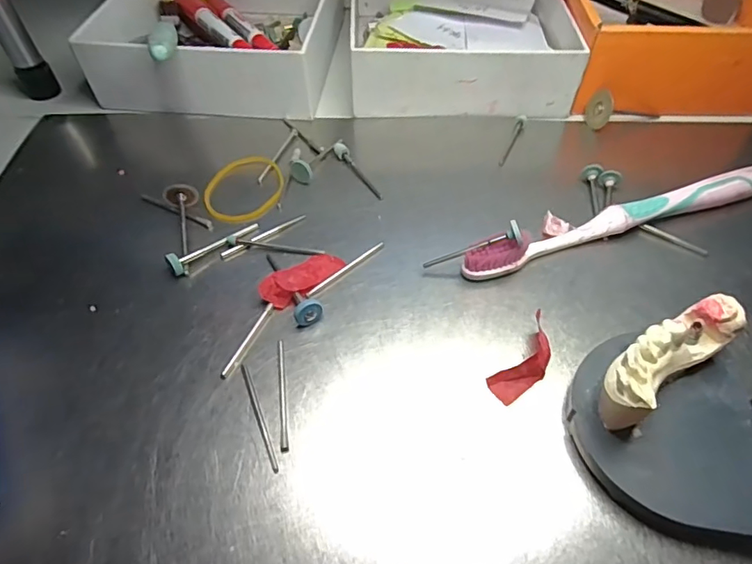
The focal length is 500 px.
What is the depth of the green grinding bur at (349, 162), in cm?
26.0
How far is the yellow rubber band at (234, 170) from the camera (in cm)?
25.2
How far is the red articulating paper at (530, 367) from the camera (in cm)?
18.7
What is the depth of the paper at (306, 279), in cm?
21.5
